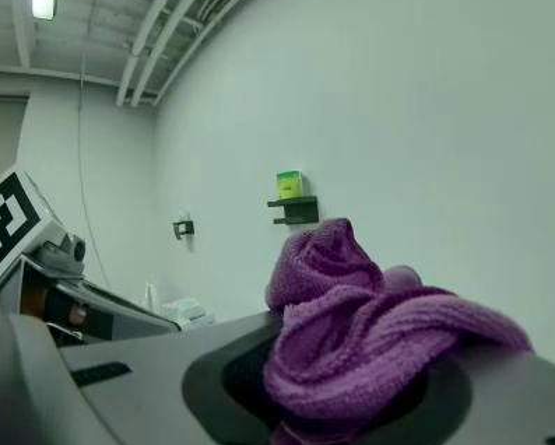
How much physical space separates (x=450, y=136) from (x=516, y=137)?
18.3cm

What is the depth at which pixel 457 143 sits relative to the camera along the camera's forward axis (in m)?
0.413

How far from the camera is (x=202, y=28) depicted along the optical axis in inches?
52.02

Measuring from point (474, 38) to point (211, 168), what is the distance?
1.433 m

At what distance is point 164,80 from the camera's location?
7.262 feet

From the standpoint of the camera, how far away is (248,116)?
1.044 m

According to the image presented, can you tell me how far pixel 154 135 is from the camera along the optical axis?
2.483m

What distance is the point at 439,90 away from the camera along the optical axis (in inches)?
16.55

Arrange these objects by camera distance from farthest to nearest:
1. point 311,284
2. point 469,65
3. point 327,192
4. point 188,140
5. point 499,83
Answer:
point 188,140, point 327,192, point 469,65, point 499,83, point 311,284

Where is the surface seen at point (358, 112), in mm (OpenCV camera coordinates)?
(261, -371, 616)

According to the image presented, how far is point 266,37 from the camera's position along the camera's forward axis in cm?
92.5

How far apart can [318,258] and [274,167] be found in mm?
865

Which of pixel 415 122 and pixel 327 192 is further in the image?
pixel 327 192

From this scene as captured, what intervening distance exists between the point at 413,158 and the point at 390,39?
0.438 meters

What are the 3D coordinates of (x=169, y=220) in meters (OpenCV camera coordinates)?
(-1.056, -0.010, 2.043)

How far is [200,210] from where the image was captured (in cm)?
149.7

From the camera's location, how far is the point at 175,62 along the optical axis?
2.015m

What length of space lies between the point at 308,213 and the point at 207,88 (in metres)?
1.280

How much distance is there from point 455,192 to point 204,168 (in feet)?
4.622

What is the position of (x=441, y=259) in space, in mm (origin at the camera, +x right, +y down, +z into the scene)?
(453, 116, 481)

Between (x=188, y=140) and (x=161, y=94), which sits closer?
(x=188, y=140)

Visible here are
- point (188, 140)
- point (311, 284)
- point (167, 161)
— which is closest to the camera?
point (311, 284)
